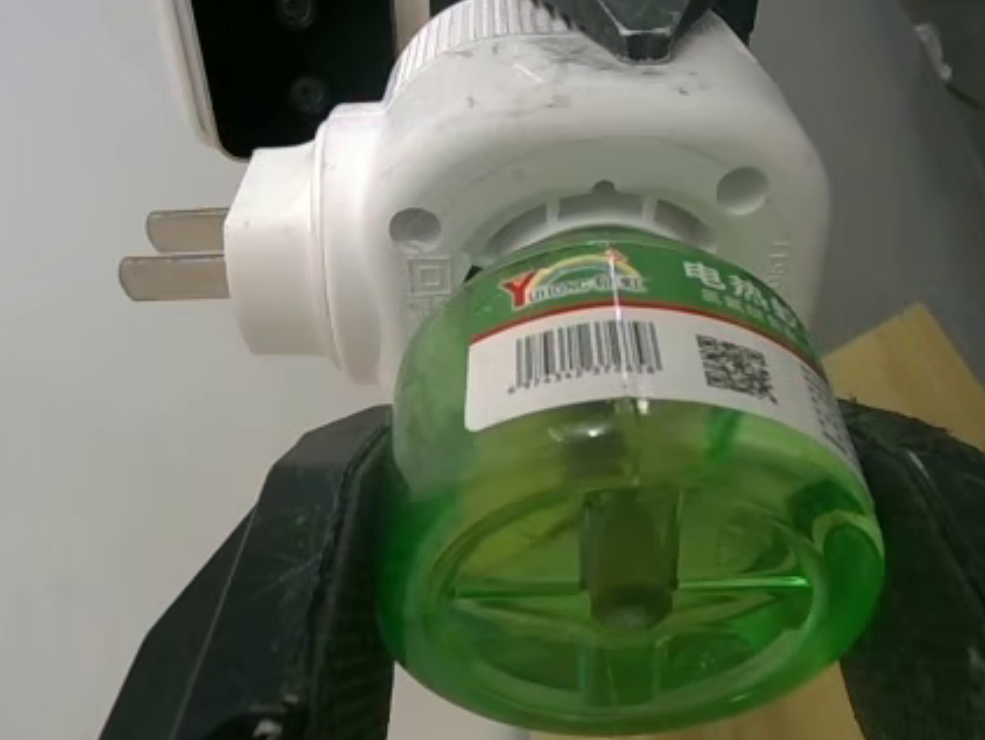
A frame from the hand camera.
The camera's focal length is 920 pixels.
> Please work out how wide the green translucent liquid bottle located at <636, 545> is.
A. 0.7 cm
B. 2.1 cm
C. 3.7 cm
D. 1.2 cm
C
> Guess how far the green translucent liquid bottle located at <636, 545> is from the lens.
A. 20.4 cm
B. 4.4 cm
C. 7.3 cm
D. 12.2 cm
C
